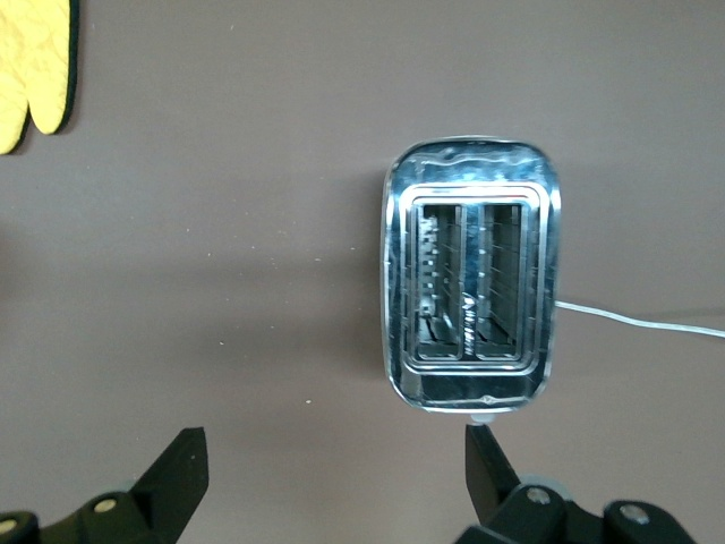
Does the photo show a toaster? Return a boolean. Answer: true
